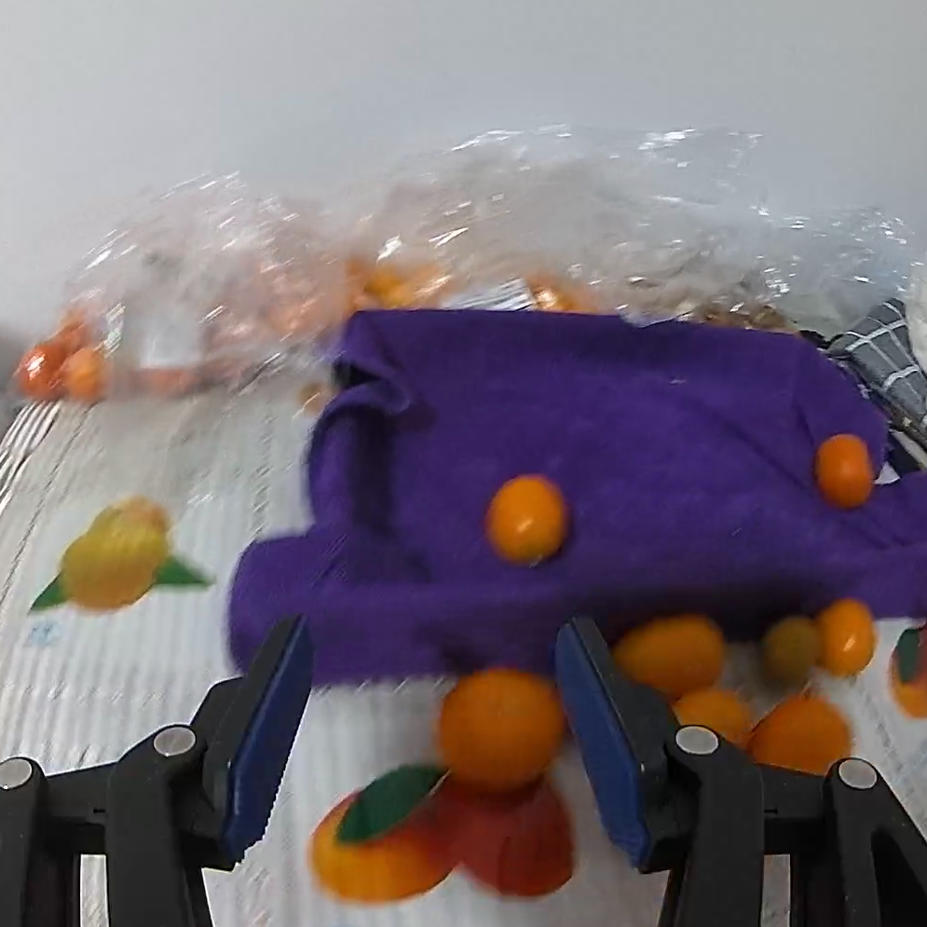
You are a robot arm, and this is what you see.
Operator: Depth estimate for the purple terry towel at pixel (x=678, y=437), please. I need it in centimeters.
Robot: 30.4 centimeters
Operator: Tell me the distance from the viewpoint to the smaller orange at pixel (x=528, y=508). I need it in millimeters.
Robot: 222 millimeters
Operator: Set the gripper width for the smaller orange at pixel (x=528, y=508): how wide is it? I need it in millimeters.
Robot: 33 millimeters
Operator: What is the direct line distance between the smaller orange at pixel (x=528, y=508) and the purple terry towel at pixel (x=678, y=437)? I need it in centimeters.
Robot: 13.5 centimeters
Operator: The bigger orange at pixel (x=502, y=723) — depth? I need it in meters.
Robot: 0.159 meters
